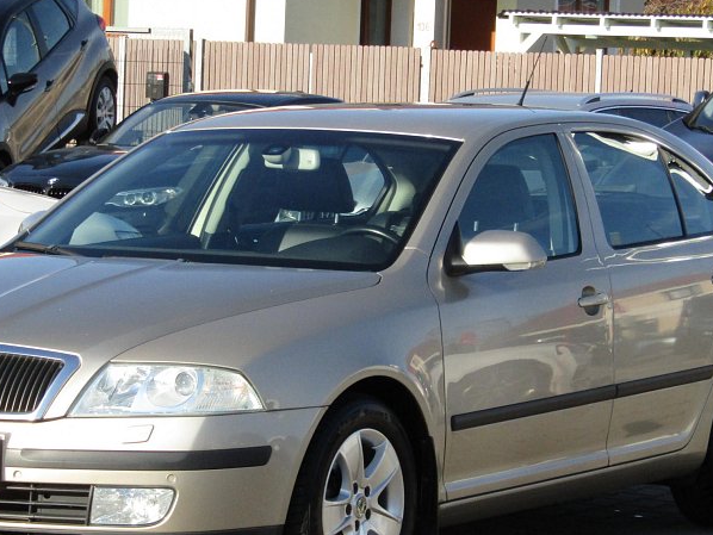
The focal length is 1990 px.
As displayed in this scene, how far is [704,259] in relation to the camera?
7.75 m

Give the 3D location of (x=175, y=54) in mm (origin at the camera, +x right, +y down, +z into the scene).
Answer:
(-2704, -3194, 29897)

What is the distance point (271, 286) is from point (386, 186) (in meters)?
0.78

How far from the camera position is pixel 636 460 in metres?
7.37

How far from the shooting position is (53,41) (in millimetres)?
19788

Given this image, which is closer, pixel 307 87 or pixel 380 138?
pixel 380 138

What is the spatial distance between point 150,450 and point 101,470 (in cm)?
15

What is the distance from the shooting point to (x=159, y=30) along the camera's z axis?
104ft

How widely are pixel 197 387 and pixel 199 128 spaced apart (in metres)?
1.99

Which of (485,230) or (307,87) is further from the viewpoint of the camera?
(307,87)

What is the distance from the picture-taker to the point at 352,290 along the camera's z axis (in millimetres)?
6239

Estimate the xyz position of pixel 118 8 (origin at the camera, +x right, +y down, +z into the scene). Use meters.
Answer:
(-4.08, -4.44, 34.26)

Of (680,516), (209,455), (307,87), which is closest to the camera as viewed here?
(209,455)

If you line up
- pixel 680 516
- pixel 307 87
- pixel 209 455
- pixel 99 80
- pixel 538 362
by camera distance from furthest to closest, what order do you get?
pixel 307 87, pixel 99 80, pixel 680 516, pixel 538 362, pixel 209 455

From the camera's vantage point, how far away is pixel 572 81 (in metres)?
28.8

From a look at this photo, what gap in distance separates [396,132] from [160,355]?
1.65 metres

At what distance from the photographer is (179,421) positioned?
5.65 m

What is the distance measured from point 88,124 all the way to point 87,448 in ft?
49.5

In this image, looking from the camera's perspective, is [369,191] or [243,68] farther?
[243,68]

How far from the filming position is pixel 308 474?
589cm

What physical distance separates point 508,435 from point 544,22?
961 inches

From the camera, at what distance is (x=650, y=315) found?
24.1ft

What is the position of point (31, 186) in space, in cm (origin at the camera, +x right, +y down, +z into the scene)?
(-259, -65, 1588)
